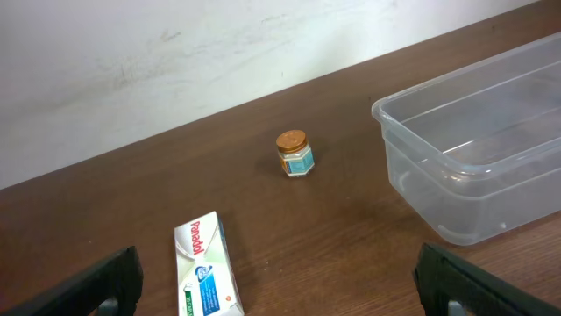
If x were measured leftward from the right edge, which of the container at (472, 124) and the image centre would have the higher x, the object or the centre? the centre
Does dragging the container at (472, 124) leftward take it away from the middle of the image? no
